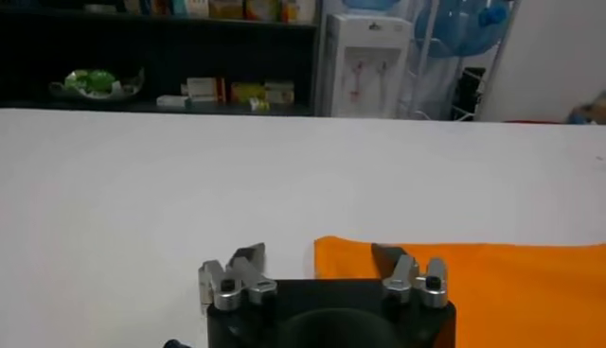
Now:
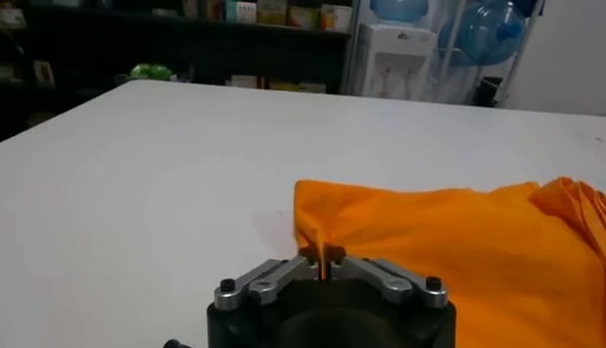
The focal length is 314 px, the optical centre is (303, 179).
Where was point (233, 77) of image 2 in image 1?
[188, 80]
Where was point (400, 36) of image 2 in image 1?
[371, 27]
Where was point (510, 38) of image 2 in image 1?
[494, 24]
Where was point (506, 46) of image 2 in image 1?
[489, 34]
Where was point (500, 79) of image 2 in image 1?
[483, 70]
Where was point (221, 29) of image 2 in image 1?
[170, 26]
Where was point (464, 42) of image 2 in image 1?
[443, 30]
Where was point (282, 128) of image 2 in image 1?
[172, 189]
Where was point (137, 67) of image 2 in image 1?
[73, 74]
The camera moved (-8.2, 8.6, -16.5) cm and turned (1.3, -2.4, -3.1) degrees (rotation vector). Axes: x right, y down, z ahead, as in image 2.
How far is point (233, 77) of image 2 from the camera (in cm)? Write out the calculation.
Match in image 1: (188, 80)
Lens distortion: small
Without the rotation = (188, 80) rotated by (-1.3, 2.4, 3.1) degrees = (209, 84)
Parallax in x = 209 - 233 = -24 px
Pixels from centre = 209 - 303 = -94 px
Depth = (focal length * move right - pixels from centre * move ahead) / parallax = (314 * (-8.2) - (-94) * (-16.5)) / (-24) = (-2574.8 - 1551) / (-24) = -4125.8 / (-24) = 171.9 cm
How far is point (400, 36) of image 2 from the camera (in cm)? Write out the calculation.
Match in image 1: (371, 27)
Lens distortion: small
Without the rotation = (371, 27) rotated by (-1.3, 2.4, 3.1) degrees = (392, 38)
Parallax in x = 392 - 400 = -8 px, too small to triangulate
Depth by eye ~ 136.1 cm
